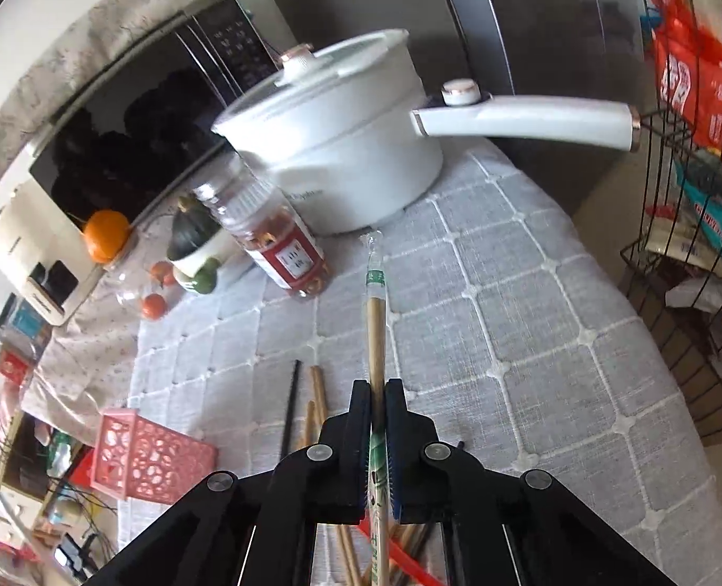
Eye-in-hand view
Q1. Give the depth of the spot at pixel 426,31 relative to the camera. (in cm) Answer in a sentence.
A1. The depth of the spot at pixel 426,31 is 36.8 cm.

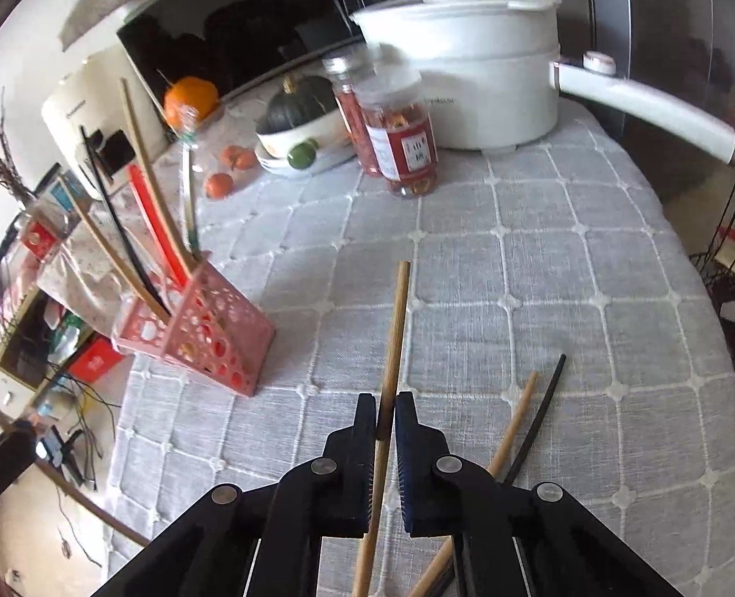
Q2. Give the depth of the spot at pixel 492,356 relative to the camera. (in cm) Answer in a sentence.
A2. The depth of the spot at pixel 492,356 is 20.0 cm.

